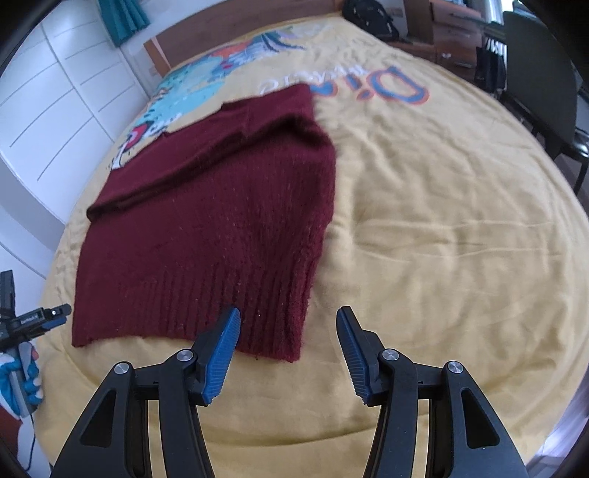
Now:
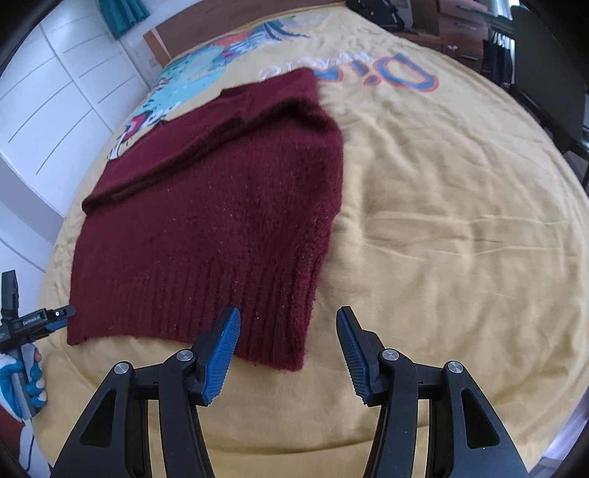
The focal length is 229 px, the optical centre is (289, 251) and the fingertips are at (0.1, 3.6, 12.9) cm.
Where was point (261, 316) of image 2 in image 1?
[262, 314]
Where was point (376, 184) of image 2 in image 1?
[365, 196]
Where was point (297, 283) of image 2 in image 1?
[294, 283]
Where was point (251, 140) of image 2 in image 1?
[251, 154]
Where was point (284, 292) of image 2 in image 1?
[282, 292]
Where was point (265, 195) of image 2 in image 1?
[265, 205]
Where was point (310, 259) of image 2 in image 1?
[305, 263]
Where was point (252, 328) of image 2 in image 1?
[254, 326]
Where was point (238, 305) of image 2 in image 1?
[241, 305]
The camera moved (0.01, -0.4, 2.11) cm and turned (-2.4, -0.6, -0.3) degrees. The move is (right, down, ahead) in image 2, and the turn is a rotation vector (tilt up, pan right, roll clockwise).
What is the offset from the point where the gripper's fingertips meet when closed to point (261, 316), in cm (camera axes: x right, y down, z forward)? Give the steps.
Match in image 1: (262, 314)
Lens distortion: too large to triangulate
Depth by eye: about 15.7 cm
Right of the camera: about -2.0 cm
Down from the camera: about 4.6 cm
From the fingertips = (right, down, depth) - fingertips = (-2.0, 4.6, 15.7) - (0.1, 3.6, 12.9) = (-2.1, 1.0, 2.8) cm
Would closing now pinch that exact spot? no
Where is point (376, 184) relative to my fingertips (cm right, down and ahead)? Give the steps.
Match in image 1: (365, 196)
Lens distortion: small
Without the rotation = (365, 196) rotated by (2.4, 0.6, 0.3) degrees = (369, 186)
Parallax in x = 369 - 376 = -7 px, too small to triangulate
Depth by eye: about 18.8 cm
Right of the camera: about 7.8 cm
Down from the camera: about -6.0 cm
From the fingertips = (right, down, depth) - fingertips = (7.8, -6.0, 18.8) - (0.1, 3.6, 12.9) = (7.7, -9.6, 5.9) cm
Would closing now pinch that exact spot? no
